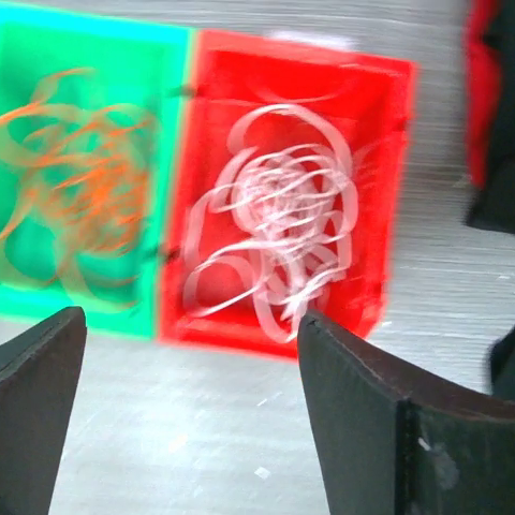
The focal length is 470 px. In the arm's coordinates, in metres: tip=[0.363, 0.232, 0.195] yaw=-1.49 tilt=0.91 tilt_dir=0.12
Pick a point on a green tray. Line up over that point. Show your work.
Green tray: at (43, 42)
Spot straight below the gripper: (205, 299)
Gap right in the picture ≈ -0.089 m
Gap up in the picture ≈ 0.149 m
Picture right, in the arm's axes = (cos(yaw), sin(yaw)) = (cos(-1.49), sin(-1.49)) = (0.081, -0.997)
Picture up, in the arm's axes = (-sin(yaw), cos(yaw)) = (0.997, 0.081)
Move = gap right · picture right + gap up · picture up = -0.089 · (0.081, -0.997) + 0.149 · (0.997, 0.081) = (0.141, 0.101) m
Goal = tip + move = (0.363, 0.232) + (0.141, 0.101) = (0.504, 0.333) m
Length of the move = √(0.141² + 0.101²) = 0.173 m
Lined up already (within 0.02 m)? 0.173 ≥ 0.02, so no
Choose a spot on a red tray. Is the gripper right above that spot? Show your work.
Red tray: at (254, 72)
Spot straight below the gripper: (205, 299)
Gap right in the picture ≈ 0.031 m
Gap up in the picture ≈ 0.134 m
Picture right, in the arm's axes = (cos(yaw), sin(yaw)) = (cos(-1.49), sin(-1.49)) = (0.081, -0.997)
Picture up, in the arm's axes = (-sin(yaw), cos(yaw)) = (0.997, 0.081)
Move = gap right · picture right + gap up · picture up = 0.031 · (0.081, -0.997) + 0.134 · (0.997, 0.081) = (0.136, -0.020) m
Goal = tip + move = (0.363, 0.232) + (0.136, -0.020) = (0.499, 0.212) m
Length of the move = √(0.136² + (-0.020)²) = 0.137 m
Lined up (within 0.02 m)? 0.137 ≥ 0.02, so no
